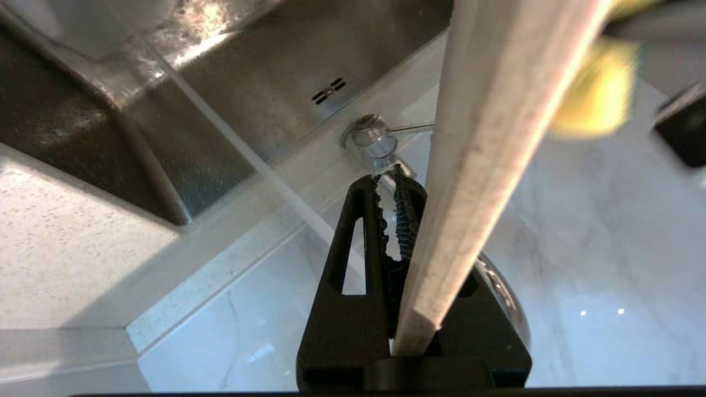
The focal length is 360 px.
Camera distance of the point at x=36, y=54?
0.369 m
how far behind the point at x=600, y=86, depth-wise, is the point at x=0, y=197?
0.062 m
What's the length of the vector from the point at x=192, y=193 to the point at x=36, y=54?
0.210 m
Is the point at x=192, y=193 nearer to the point the photo was taken from than the point at x=613, y=163?
Yes
The point at x=199, y=181 and the point at x=0, y=197: distance?
0.221 m
Distance of the point at x=199, y=181 from the lens?
0.455 m
How far are the point at x=93, y=380 and the point at x=613, y=163 from each other?
0.806 m
What is the distance between the camera and the point at x=93, y=380?
0.400 m
